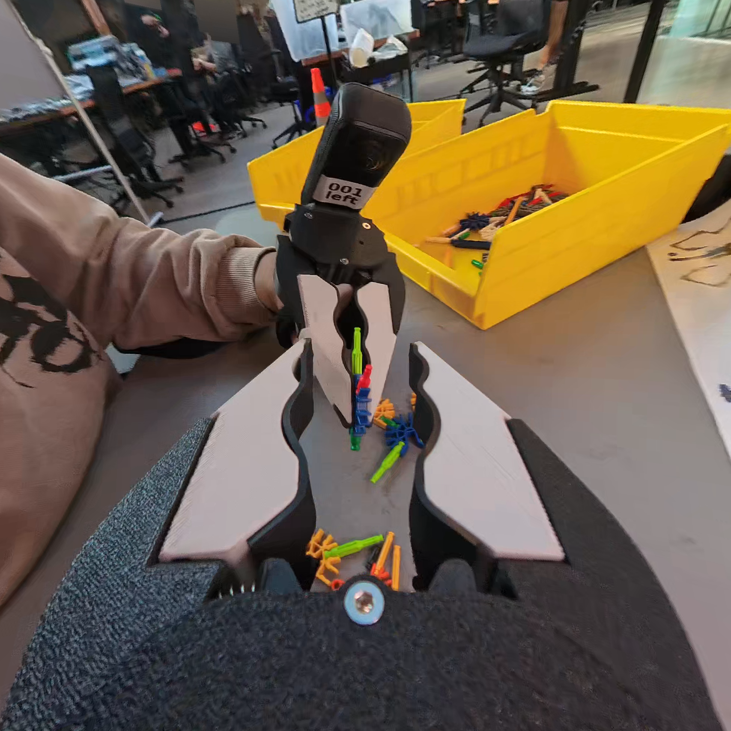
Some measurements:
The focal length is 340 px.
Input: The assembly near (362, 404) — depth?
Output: 198 mm
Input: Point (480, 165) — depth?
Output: 448 mm
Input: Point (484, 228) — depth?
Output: 446 mm
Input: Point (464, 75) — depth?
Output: 4448 mm
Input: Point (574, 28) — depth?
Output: 3024 mm
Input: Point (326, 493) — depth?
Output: 240 mm
